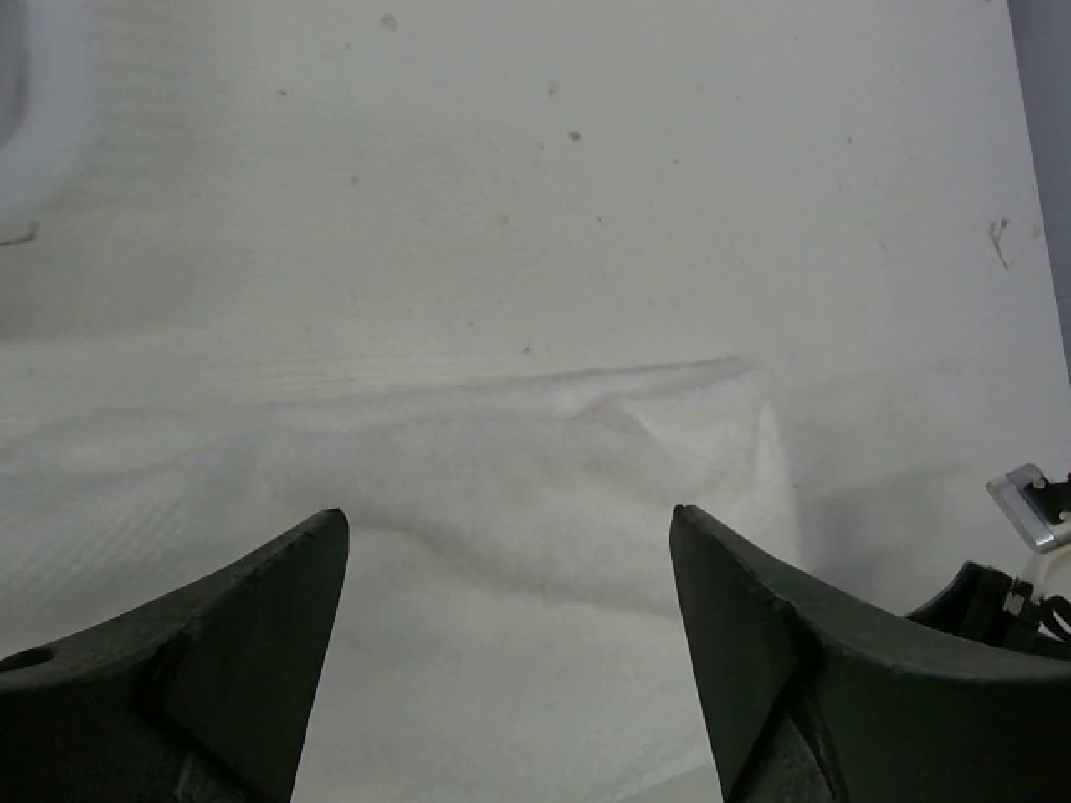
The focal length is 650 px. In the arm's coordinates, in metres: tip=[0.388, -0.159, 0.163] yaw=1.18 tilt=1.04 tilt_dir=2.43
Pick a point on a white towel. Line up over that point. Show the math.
White towel: pixel (507, 656)
Spot straight below the gripper: (361, 501)
Gap right in the picture ≈ 0.071 m
Gap up in the picture ≈ -0.073 m
Picture right, in the arm's axes = (cos(yaw), sin(yaw)) = (cos(1.18), sin(1.18)) = (0.381, 0.925)
Picture up, in the arm's axes = (-sin(yaw), cos(yaw)) = (-0.925, 0.381)
Move = gap right × picture right + gap up × picture up = 0.071 × (0.381, 0.925) + (-0.073) × (-0.925, 0.381) = (0.095, 0.038) m
Goal = tip + move = (0.388, -0.159) + (0.095, 0.038) = (0.483, -0.121) m
Length of the move = √(0.095² + 0.038²) = 0.102 m
Lined up already (within 0.02 m)? 0.102 ≥ 0.02, so no
